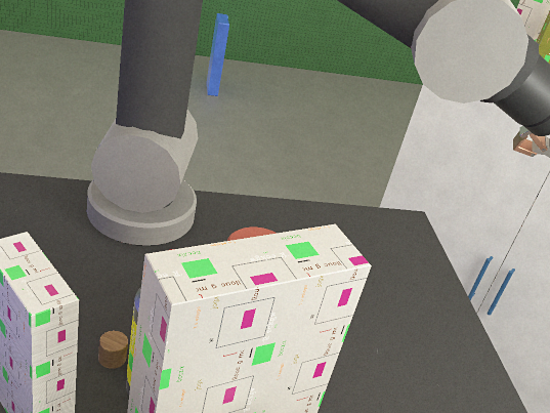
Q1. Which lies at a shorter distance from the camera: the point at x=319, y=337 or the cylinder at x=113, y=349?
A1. point at x=319, y=337

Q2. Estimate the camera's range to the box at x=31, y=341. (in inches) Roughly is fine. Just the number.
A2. 19

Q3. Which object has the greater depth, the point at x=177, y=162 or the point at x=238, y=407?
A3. point at x=177, y=162

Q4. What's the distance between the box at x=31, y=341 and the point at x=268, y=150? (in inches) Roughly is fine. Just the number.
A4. 97

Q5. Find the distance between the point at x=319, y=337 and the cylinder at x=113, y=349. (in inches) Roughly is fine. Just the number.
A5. 9

